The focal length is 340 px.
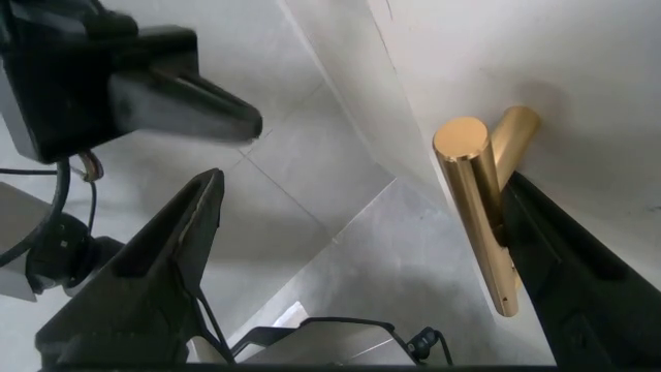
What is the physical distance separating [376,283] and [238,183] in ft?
1.30

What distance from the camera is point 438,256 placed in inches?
29.84

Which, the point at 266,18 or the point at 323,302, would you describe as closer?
the point at 266,18

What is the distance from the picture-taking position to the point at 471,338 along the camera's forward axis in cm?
65.5

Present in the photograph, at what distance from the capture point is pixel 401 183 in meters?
0.87

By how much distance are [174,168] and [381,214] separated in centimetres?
50.7

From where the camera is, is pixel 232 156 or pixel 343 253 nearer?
pixel 232 156

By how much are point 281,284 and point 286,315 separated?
0.269 feet

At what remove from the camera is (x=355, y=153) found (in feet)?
2.42

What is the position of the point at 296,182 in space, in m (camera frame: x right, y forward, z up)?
(-0.069, 0.705, 0.006)

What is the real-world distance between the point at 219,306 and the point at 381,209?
0.46 m

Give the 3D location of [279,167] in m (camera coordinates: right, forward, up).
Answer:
(-0.100, 0.663, 0.033)

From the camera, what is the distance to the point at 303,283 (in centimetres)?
88.4

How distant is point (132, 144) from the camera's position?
53.0cm

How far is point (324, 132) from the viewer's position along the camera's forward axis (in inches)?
26.26

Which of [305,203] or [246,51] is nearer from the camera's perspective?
[246,51]

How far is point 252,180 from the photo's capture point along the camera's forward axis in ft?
2.14
